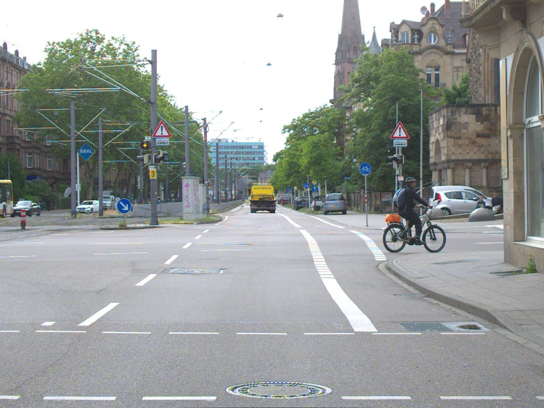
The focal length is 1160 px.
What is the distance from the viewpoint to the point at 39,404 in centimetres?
806

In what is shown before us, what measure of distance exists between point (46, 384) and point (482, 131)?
6487 cm

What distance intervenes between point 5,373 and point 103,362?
1.00 meters

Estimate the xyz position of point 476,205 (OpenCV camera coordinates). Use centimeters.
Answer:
(1121, 8, 6394)

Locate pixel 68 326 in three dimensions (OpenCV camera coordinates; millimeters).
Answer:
(-2236, 1339, 12794)

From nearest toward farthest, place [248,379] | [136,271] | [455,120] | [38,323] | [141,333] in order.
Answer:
[248,379] < [141,333] < [38,323] < [136,271] < [455,120]

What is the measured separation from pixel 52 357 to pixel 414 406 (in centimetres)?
365

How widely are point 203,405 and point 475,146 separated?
214 feet

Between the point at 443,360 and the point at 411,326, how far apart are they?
9.57 feet

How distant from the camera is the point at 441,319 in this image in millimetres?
13995

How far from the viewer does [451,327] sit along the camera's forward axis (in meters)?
13.1

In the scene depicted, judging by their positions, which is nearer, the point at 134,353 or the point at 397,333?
the point at 134,353

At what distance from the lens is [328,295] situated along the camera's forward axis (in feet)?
58.4

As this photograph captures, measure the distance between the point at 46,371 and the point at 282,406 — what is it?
2423 millimetres

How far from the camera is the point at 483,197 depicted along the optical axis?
63.9 metres

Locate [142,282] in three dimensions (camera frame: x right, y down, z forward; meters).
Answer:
(-2.15, 1.30, 19.39)

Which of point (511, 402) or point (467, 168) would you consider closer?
point (511, 402)

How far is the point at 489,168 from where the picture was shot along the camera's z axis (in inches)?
2845

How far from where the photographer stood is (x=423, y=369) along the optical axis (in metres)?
9.79

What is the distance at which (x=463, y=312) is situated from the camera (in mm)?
15040

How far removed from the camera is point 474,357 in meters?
10.6

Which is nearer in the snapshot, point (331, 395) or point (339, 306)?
point (331, 395)

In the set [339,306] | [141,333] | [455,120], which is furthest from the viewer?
[455,120]
